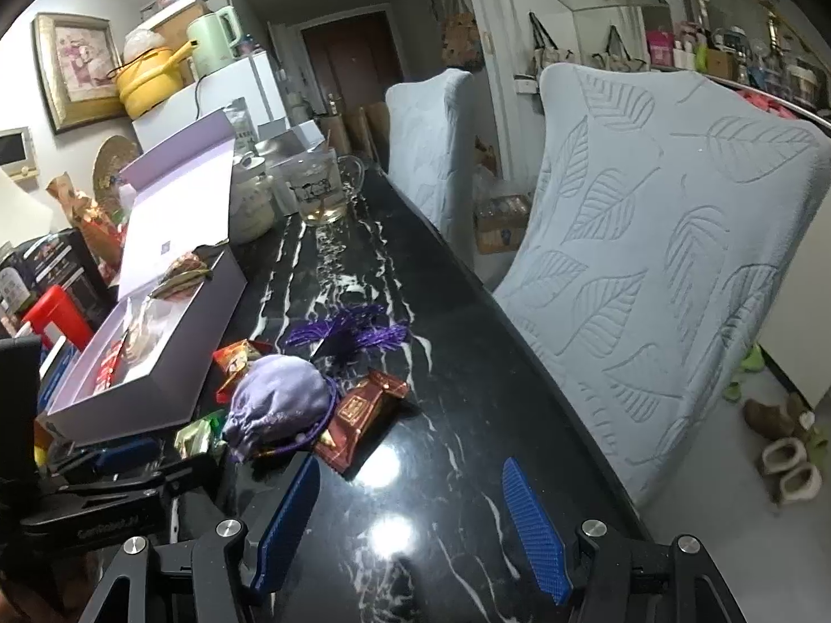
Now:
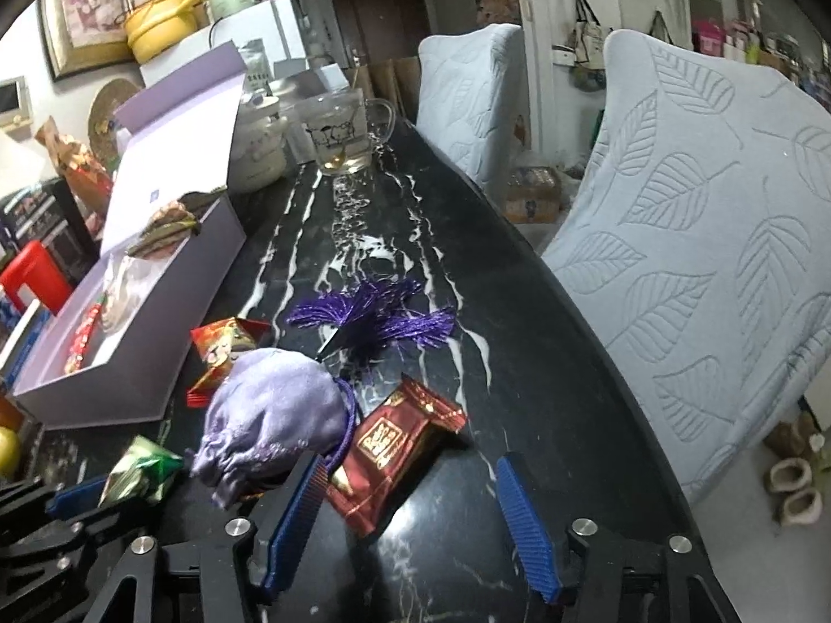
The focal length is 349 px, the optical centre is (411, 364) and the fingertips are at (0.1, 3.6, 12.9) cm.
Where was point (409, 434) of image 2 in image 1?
[371, 401]
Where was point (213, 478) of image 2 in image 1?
[236, 439]
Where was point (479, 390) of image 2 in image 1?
[423, 374]
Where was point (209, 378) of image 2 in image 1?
[232, 380]
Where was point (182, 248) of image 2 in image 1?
[199, 291]
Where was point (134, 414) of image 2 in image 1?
[164, 420]
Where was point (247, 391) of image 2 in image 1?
[262, 379]
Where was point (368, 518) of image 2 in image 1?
[345, 459]
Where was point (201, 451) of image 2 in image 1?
[228, 420]
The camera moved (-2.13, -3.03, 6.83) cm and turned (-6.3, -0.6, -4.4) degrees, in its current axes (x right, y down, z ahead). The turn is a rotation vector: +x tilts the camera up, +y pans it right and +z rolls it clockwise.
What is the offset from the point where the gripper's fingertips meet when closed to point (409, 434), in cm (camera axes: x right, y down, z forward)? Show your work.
Same point in image 1: (371, 401)
Lens distortion: small
Corrected for the turn = (371, 401) rotated by (6.3, 0.6, 4.4) degrees = (374, 359)
Shift in y = 359 − 434 = -75 px
Pixels from centre = 359 − 364 = -5 px
Depth = (focal length × move down − pixels from centre × move ahead) / shift = (349 × (-3.03) − (-5) × 6.83) / (-75) = (-1057.47 − (-34.15)) / (-75) = -1023.32 / (-75) = 13.6 cm
Right of the camera = (x − centre x) × depth / focal length = (409 − 411) × 13.6 / 349 = -0.1 cm
Down from the camera = (y − centre y) × depth / focal length = (434 − 364) × 13.6 / 349 = 2.7 cm
From the fingertips = (right, down, depth) − fingertips = (-0.1, 2.7, 13.6) − (0.1, 3.6, 12.9) = (-0.2, -0.9, 0.7) cm
If I closed now, would that point be between the fingertips? maybe
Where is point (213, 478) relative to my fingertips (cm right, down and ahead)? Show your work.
Same point in image 1: (236, 439)
Lens distortion: too large to triangulate
Depth by eye ≈ 12.5 cm
Right of the camera ≈ -8.4 cm
Down from the camera ≈ 4.8 cm
From the fingertips = (right, down, depth) − fingertips = (-8.4, 4.8, 12.5) − (0.1, 3.6, 12.9) = (-8.5, 1.2, -0.4) cm
If I closed now, would that point be between the fingertips? no
